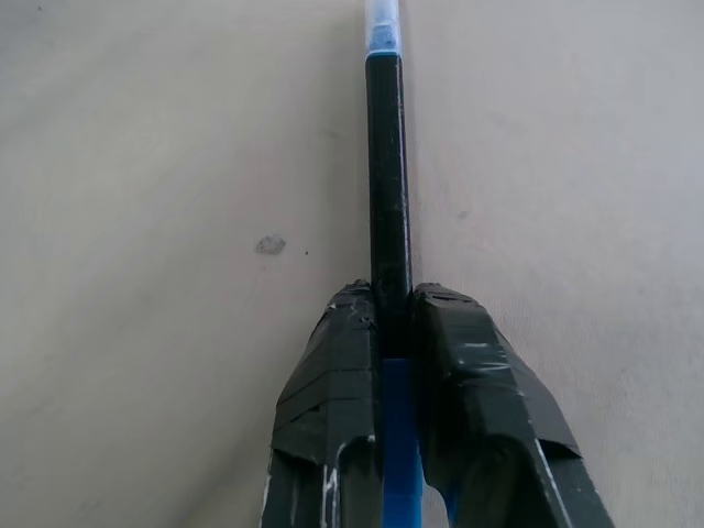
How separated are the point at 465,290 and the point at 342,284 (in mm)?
29

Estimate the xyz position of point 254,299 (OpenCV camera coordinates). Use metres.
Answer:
(-0.022, 0.009, 0.105)

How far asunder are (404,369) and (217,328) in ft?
0.150

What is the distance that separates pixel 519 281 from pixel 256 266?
0.064m

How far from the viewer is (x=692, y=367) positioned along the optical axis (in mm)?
92

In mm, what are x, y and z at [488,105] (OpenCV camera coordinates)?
(40, -44, 120)

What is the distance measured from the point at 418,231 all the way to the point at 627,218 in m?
0.053

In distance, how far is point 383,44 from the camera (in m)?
0.113

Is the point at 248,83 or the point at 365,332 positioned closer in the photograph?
the point at 365,332

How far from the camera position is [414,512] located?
2.95 inches

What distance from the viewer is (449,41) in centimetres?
12.7

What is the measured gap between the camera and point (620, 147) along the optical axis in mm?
115

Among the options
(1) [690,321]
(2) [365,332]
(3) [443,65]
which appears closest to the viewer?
(2) [365,332]

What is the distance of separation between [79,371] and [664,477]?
0.126 metres

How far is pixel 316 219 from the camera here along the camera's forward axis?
0.112m

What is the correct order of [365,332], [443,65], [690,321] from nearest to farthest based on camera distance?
[365,332], [690,321], [443,65]

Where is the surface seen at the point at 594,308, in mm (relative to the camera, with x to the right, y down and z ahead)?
(57, 10, 99)

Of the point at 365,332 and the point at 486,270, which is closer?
the point at 365,332

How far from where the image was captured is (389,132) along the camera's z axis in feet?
0.352

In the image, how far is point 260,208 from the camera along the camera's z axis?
4.46 inches

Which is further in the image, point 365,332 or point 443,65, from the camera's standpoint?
point 443,65

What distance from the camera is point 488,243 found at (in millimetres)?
106
